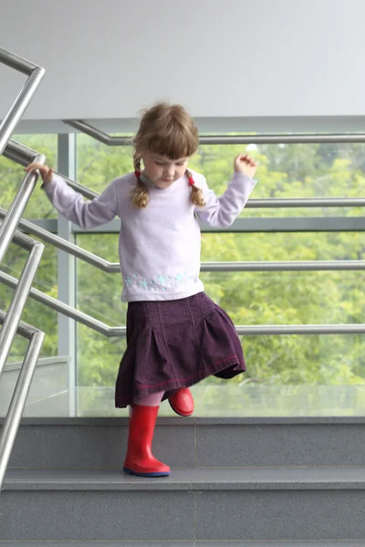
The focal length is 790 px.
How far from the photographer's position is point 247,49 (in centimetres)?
251

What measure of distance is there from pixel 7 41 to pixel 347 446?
1.64 meters

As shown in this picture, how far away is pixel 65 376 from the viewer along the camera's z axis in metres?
3.43

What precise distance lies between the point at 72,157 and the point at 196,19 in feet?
4.02

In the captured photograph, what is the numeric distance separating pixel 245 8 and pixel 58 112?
68 cm

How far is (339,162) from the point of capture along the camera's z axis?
3596 mm

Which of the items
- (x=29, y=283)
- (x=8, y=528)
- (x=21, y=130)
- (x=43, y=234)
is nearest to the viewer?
(x=29, y=283)

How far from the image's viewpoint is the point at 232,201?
2.01 meters

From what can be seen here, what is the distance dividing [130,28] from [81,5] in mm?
176

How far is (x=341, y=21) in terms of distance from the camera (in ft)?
8.23

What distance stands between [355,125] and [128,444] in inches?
55.4

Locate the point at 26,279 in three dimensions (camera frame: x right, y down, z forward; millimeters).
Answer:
(-262, 10, 1332)

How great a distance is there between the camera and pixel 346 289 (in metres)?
3.54

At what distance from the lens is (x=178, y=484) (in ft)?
5.76

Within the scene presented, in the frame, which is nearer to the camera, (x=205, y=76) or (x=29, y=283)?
(x=29, y=283)

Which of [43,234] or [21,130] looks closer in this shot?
[43,234]

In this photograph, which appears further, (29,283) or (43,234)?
(43,234)

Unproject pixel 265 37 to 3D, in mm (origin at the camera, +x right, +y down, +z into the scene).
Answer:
(263, -750, 2514)

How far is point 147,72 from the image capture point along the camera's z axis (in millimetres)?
2533

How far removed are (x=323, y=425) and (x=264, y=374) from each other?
1611mm

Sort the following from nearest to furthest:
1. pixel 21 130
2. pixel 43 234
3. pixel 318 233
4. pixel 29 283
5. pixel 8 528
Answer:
pixel 29 283 < pixel 8 528 < pixel 43 234 < pixel 21 130 < pixel 318 233

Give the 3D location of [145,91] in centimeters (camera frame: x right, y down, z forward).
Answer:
(-12, -58, 253)

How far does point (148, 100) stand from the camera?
2.52m
